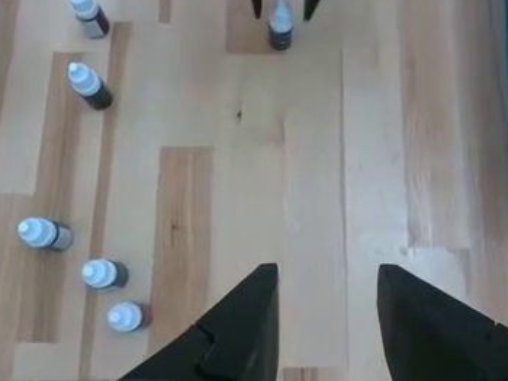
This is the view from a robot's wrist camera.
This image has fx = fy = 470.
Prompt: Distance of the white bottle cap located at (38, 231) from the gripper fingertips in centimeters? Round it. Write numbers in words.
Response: twenty-four centimetres

